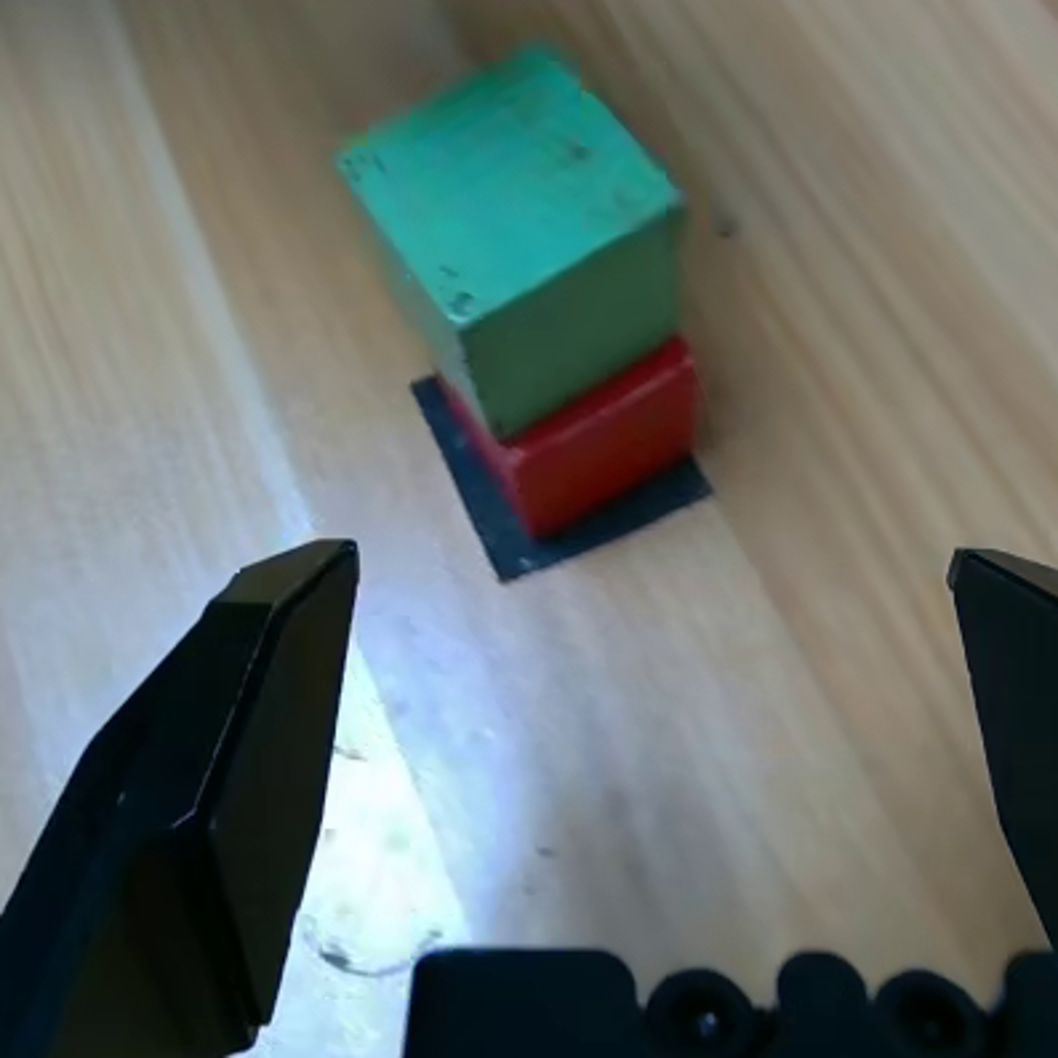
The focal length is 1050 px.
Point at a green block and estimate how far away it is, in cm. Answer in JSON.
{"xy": [523, 217], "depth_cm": 16.5}
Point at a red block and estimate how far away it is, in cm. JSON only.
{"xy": [614, 438], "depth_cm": 20.3}
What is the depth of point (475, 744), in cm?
21.0
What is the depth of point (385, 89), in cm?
27.6
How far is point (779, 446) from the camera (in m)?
0.231
